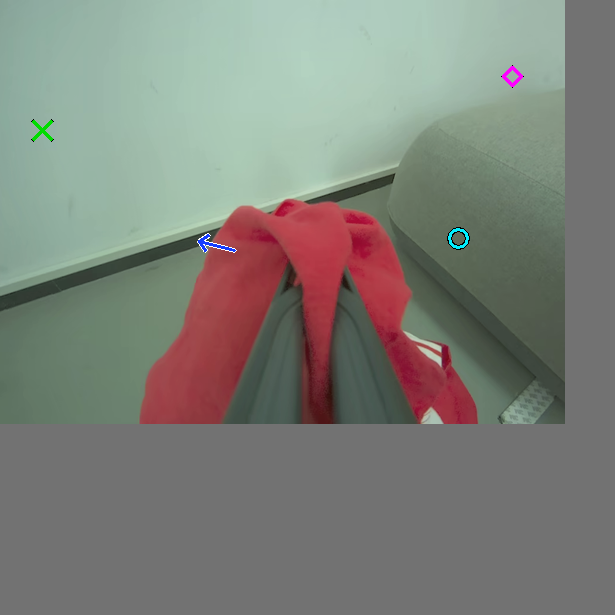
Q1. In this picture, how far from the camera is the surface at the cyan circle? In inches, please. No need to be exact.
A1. Maybe 19 in.

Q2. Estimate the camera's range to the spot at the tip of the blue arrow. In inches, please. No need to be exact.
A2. Roughly 29 in.

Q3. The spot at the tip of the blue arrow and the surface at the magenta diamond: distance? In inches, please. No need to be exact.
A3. Just about 44 in.

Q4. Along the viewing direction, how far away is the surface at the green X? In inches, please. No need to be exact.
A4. Somewhere near 19 in.

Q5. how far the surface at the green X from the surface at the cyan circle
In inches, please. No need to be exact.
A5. roughly 28 in

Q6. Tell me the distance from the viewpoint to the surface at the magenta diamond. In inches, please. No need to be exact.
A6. Roughly 35 in.

